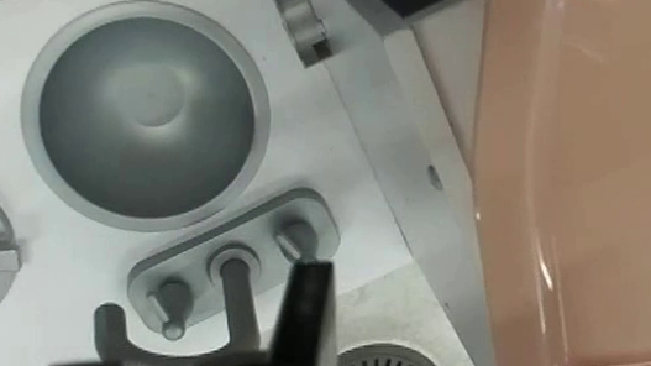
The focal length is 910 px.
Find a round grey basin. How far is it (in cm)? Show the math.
Location: (146, 106)
Endpoints: (23, 95), (266, 136)
Size in the image = sqrt((266 - 23)^2 + (136 - 95)^2) = 246 px
Physical size: about 15.9 cm
Depth = focal length * physical size / size in the image = 910 * 15.9 / 246 = 58.8 cm
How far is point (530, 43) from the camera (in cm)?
18.5
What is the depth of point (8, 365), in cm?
65.4
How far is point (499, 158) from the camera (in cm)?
19.4
